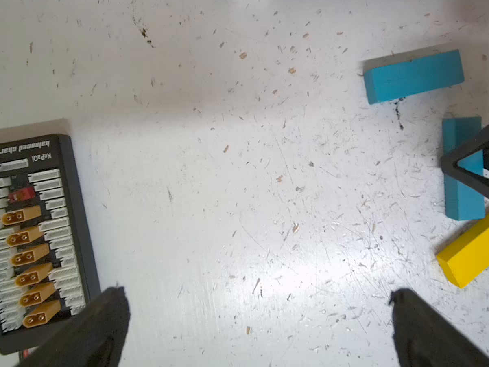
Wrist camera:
(1) Tell me how wide the blue block at (429,73) is. Use a full sentence.
Solution: The blue block at (429,73) is approximately 2.8 centimetres in width.
(2) I need the length of the blue block at (429,73). Use a full sentence.
Solution: Physically, the blue block at (429,73) is about 9.3 centimetres in length.
(3) Give me the range from the camera to the blue block at (429,73). Use a full sentence.
Solution: The depth of the blue block at (429,73) is 25.0 centimetres.
